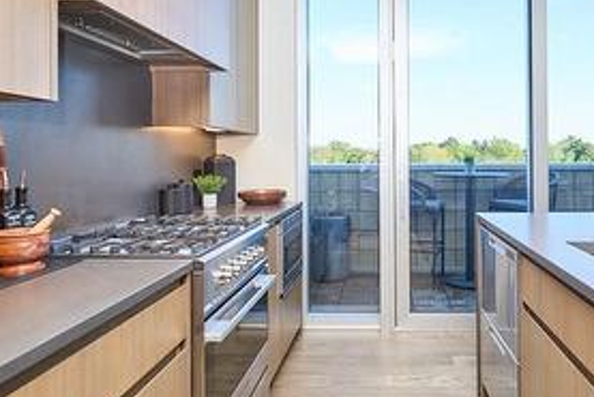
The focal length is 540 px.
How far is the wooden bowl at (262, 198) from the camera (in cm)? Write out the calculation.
Edges: (238, 196), (286, 195)
Real size ≈ 34.6 cm
Size in pixels = √((286 - 238)² + (196 - 195)²) = 48 px
Depth = focal length × real size / size in pixels = 540 × 34.6 / 48 = 389.2 cm
